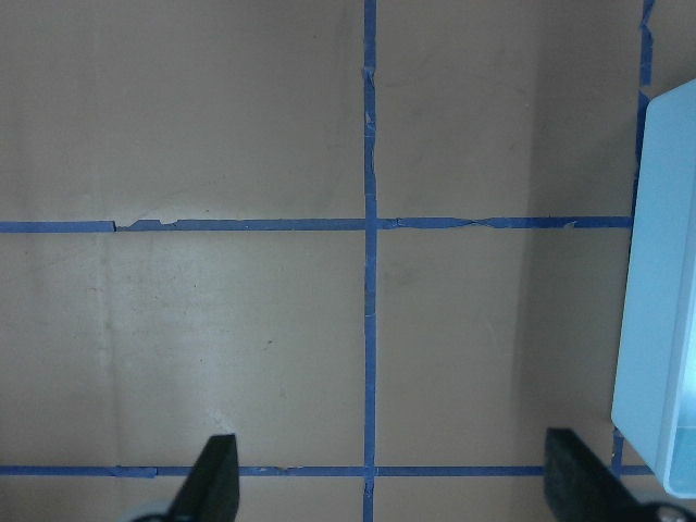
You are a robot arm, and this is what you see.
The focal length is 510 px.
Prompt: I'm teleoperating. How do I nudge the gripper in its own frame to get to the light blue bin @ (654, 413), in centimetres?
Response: right: 22.6, down: 8.8, forward: 22.7

